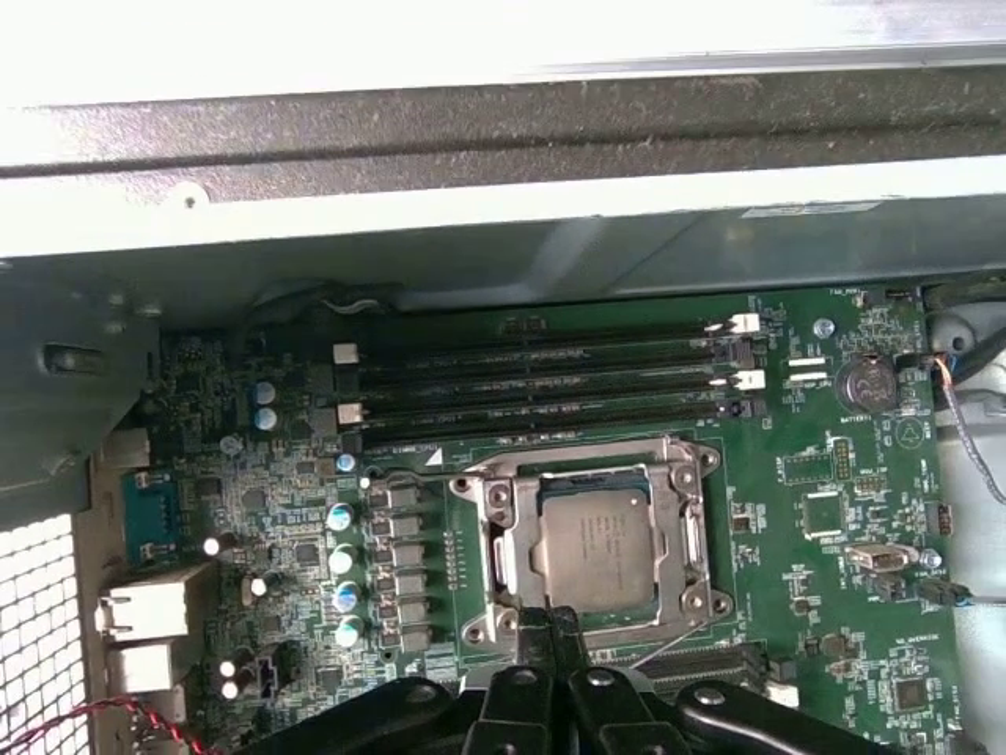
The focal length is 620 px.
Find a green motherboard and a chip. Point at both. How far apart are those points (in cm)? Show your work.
Green motherboard: pixel (703, 472), depth: about 23.6 cm
Chip: pixel (591, 557), depth: about 22.5 cm
Offset in the image plane: about 5.3 cm
Depth offset = 23.6 - 22.5 = 1.1 cm
Total distance = sqrt(offset in the image plane^2 + depth offset^2) = sqrt(5.3^2 + 1.1^2) = 5.4 cm
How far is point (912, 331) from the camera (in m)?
0.25
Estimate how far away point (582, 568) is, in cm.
22.4
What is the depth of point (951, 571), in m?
0.26
